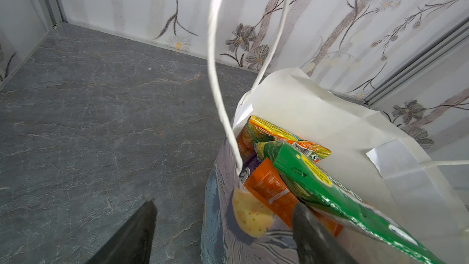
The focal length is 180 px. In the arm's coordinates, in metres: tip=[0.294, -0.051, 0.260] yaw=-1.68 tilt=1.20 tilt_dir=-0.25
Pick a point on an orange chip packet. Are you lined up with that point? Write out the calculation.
Orange chip packet: pixel (264, 183)
Where the gripper would land if lowered straight down: (164, 253)
Error right in the image ≈ 0.047 m
Error up in the image ≈ 0.028 m
Image right, in the arm's axes = (cos(yaw), sin(yaw)) = (cos(-1.68), sin(-1.68)) = (-0.109, -0.994)
Image up, in the arm's axes = (-sin(yaw), cos(yaw)) = (0.994, -0.109)
Move = error right * image right + error up * image up = 0.047 * (-0.109, -0.994) + 0.028 * (0.994, -0.109) = (0.023, -0.050) m
New position = tip + move = (0.294, -0.051) + (0.023, -0.050) = (0.317, -0.101) m
Length of the move = sqrt(0.023^2 + (-0.050)^2) = 0.055 m
Lined up (within 0.02 m)? 0.055 >= 0.02, so no
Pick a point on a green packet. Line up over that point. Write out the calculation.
Green packet: pixel (312, 185)
Where the gripper would land if lowered straight down: (164, 253)
Error right in the image ≈ 0.067 m
Error up in the image ≈ 0.020 m
Image right, in the arm's axes = (cos(yaw), sin(yaw)) = (cos(-1.68), sin(-1.68)) = (-0.109, -0.994)
Image up, in the arm's axes = (-sin(yaw), cos(yaw)) = (0.994, -0.109)
Move = error right * image right + error up * image up = 0.067 * (-0.109, -0.994) + 0.020 * (0.994, -0.109) = (0.013, -0.069) m
New position = tip + move = (0.294, -0.051) + (0.013, -0.069) = (0.307, -0.120) m
Length of the move = sqrt(0.013^2 + (-0.069)^2) = 0.070 m
Lined up before the move (within 0.02 m)? 0.070 >= 0.02, so no
